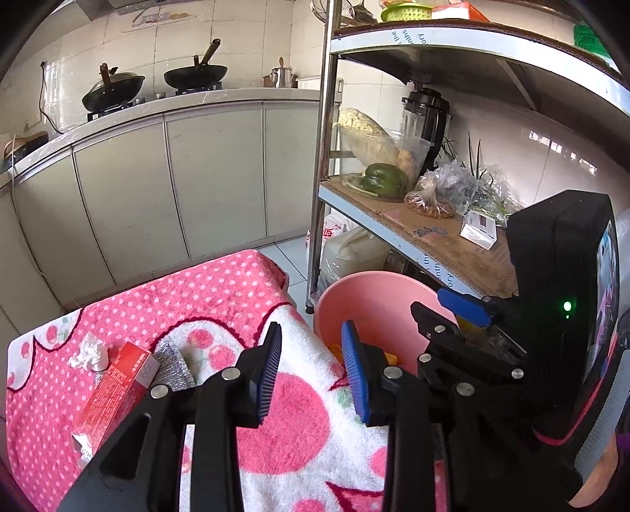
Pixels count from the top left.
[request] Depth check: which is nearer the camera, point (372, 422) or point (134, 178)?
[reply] point (372, 422)
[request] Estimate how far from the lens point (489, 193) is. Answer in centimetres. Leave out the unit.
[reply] 46.4
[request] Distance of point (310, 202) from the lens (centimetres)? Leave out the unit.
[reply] 122.8
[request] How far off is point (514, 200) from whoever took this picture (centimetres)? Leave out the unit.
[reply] 46.6
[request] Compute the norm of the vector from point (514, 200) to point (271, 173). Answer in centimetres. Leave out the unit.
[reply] 93.7
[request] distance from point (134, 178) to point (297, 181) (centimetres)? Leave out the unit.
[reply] 73.9
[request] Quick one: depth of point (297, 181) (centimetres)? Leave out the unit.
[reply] 111.0
